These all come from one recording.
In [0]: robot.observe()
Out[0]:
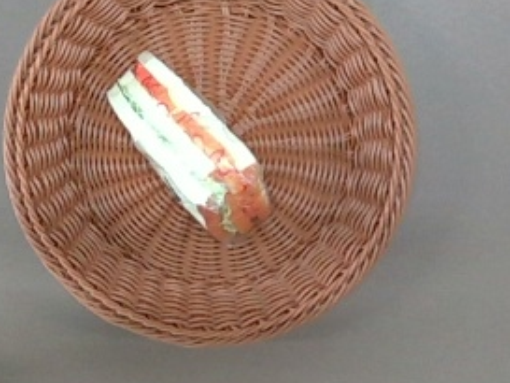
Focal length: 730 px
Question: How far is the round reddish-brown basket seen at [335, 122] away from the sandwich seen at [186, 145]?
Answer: 5.5 inches.

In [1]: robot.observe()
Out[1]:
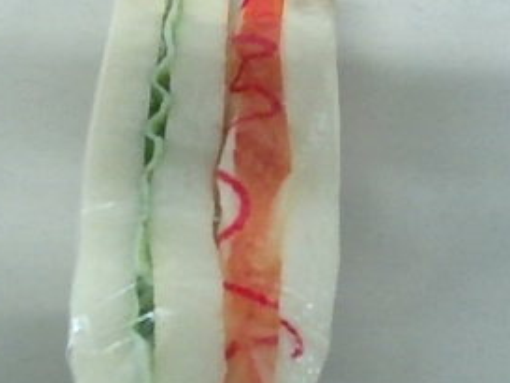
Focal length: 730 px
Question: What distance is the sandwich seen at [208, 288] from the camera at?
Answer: 4.6 inches.

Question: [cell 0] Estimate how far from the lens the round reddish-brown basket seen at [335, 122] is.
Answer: 21.9 inches.

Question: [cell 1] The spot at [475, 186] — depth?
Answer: 8.9 inches.

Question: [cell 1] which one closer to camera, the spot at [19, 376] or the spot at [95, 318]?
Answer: The spot at [95, 318].

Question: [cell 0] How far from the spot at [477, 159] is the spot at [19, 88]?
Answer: 13.8 inches.

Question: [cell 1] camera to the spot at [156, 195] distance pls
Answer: 4.9 inches.

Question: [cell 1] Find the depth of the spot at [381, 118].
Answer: 8.5 inches.

